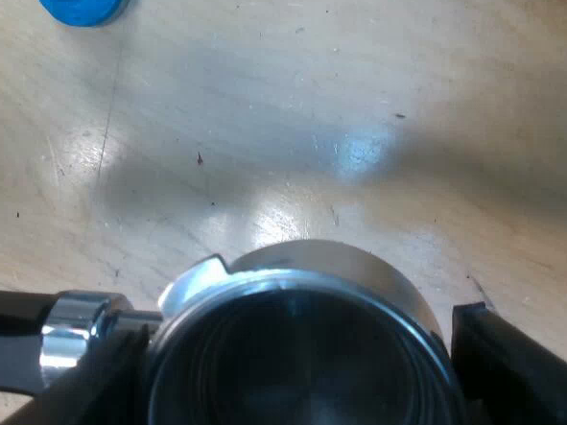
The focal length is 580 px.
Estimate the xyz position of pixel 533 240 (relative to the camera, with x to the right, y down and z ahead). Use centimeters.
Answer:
(11.3, 1.3, 26.6)

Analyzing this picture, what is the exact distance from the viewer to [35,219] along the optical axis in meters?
0.334

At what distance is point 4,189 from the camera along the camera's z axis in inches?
13.25

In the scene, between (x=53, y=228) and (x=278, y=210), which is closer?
(x=278, y=210)

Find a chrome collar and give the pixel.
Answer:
[68,337]

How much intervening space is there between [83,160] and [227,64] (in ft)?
0.317

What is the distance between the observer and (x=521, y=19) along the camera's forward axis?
0.834 feet

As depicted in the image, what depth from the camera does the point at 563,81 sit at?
0.253m

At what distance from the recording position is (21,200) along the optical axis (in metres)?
0.335

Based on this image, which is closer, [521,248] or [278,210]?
[521,248]

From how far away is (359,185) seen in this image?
28.3 centimetres

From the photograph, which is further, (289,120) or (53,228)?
(53,228)

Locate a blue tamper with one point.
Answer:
[82,1]

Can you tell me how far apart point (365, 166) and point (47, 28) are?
0.182m

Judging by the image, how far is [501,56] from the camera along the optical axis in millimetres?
258

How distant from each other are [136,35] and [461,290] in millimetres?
204

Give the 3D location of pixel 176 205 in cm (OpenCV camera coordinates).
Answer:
(-5.7, -0.4, 31.0)

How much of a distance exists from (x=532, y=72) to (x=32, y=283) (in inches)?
11.25

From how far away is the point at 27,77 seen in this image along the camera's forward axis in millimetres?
322
